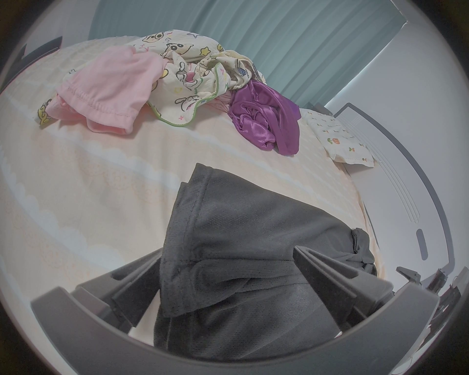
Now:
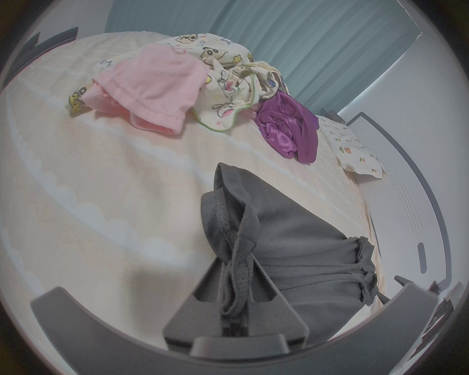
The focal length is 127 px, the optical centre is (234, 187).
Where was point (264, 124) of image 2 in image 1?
[238, 116]
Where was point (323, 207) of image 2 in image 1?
[309, 202]
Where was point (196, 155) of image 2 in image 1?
[149, 154]
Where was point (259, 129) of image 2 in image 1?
[232, 121]
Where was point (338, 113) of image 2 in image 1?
[325, 106]
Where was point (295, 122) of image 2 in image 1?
[271, 111]
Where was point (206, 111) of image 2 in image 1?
[168, 106]
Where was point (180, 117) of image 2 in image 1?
[131, 115]
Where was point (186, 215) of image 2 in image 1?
[131, 220]
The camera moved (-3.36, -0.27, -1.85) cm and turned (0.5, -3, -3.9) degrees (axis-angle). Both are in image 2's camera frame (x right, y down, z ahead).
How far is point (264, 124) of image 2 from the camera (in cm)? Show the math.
In image 1: (238, 116)
Lens distortion: too large to triangulate
Depth by eye ≈ 24.1 cm
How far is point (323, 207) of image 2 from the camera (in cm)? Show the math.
In image 1: (309, 202)
Lens distortion: too large to triangulate
Depth by eye ≈ 22.8 cm
